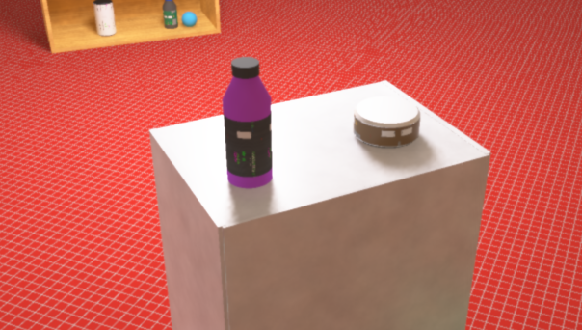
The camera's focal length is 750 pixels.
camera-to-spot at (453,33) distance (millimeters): 2809
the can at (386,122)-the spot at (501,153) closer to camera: can at (386,122)
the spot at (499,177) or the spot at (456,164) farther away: spot at (499,177)
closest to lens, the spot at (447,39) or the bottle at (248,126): bottle at (248,126)
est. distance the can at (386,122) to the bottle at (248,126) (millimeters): 194
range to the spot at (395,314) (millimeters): 976
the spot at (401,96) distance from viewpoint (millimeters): 1067
